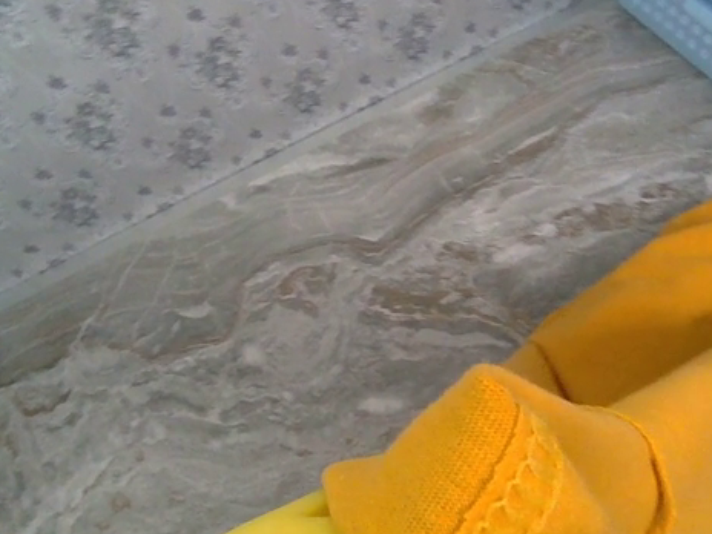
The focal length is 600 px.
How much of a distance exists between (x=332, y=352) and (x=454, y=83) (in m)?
0.29

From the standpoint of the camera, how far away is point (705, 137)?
481 mm

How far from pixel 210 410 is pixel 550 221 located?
0.30 metres

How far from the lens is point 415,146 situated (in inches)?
21.38

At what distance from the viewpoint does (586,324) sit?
385 millimetres

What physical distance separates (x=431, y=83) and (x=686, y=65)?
0.738 ft

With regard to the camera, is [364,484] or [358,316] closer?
[364,484]

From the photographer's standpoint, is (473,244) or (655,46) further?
(655,46)

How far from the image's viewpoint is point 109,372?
48.7 cm

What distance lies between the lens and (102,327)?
20.19 inches

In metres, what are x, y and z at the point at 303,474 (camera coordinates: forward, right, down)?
(0.409, -0.036, 0.143)

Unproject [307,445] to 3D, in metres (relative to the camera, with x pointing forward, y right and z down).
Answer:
(0.419, -0.034, 0.126)

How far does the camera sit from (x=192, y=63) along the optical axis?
49.5 cm

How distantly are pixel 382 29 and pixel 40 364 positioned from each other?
414 millimetres

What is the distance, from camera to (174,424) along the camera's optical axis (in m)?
0.45

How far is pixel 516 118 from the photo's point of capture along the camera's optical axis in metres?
0.53

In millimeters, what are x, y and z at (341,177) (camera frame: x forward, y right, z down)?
(543, -13, -80)

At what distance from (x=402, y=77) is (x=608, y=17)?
0.20 m

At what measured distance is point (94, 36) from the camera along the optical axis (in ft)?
1.47

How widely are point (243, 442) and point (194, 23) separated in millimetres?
319

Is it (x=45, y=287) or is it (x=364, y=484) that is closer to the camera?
(x=364, y=484)

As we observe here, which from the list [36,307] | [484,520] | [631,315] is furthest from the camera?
[36,307]

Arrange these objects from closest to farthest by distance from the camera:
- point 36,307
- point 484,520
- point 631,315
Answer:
point 484,520, point 631,315, point 36,307
